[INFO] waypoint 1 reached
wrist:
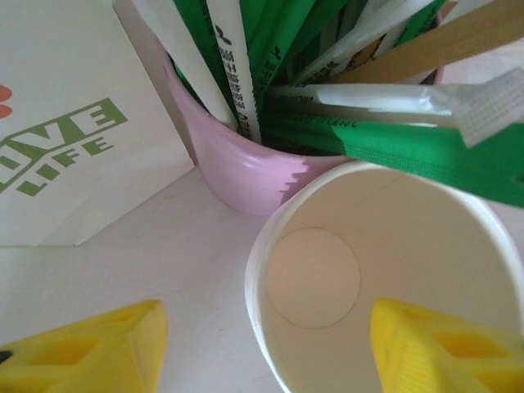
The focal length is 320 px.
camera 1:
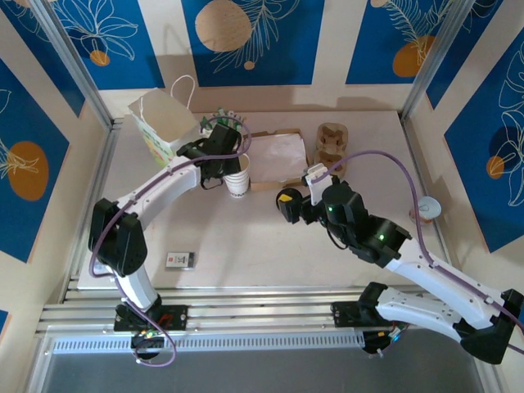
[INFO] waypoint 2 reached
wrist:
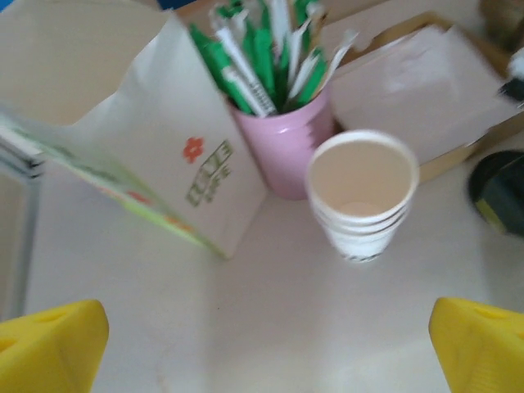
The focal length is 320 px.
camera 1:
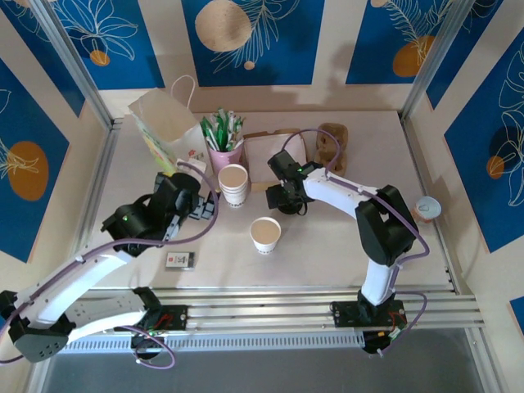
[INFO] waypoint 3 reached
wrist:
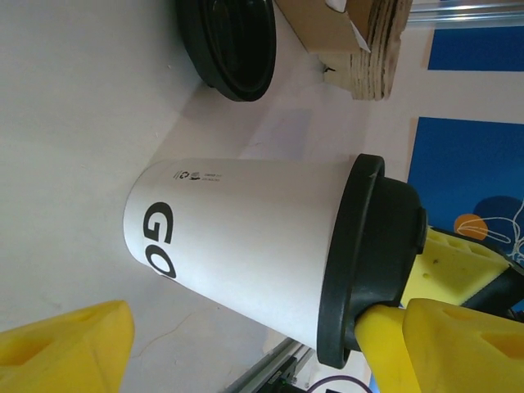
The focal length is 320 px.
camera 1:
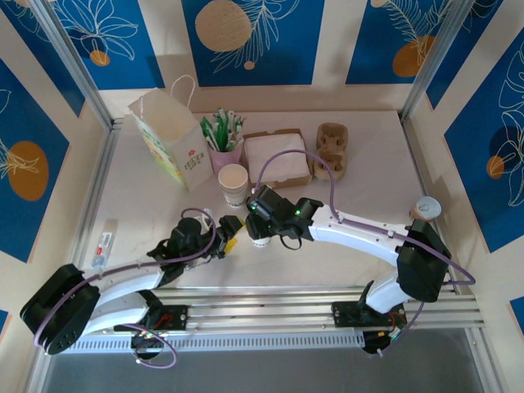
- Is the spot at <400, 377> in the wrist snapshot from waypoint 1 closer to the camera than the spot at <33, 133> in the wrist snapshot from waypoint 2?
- Yes
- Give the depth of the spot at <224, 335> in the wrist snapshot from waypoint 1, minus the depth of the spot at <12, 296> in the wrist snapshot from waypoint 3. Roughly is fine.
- 12 centimetres
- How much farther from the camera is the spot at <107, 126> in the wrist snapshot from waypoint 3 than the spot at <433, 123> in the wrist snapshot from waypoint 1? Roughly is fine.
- 7 centimetres
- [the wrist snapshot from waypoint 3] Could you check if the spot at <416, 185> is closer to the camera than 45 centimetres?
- No
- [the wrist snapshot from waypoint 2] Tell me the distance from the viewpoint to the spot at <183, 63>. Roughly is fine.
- Approximately 25 centimetres
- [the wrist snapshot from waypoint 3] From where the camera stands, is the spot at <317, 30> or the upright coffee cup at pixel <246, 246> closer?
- The upright coffee cup at pixel <246, 246>
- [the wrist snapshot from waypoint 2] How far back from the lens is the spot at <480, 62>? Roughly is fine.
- Approximately 42 centimetres
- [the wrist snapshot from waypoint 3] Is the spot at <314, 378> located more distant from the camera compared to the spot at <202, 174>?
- Yes
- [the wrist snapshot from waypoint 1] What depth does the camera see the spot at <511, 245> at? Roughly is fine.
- Approximately 11 centimetres
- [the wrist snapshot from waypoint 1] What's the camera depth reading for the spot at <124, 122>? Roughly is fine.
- Approximately 14 centimetres
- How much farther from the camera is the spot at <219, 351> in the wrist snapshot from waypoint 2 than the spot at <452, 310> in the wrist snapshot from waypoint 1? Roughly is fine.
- 23 centimetres
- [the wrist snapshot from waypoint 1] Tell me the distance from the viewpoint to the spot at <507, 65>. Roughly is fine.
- Approximately 26 centimetres
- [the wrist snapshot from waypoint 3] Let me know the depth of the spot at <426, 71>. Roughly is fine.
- Approximately 72 centimetres
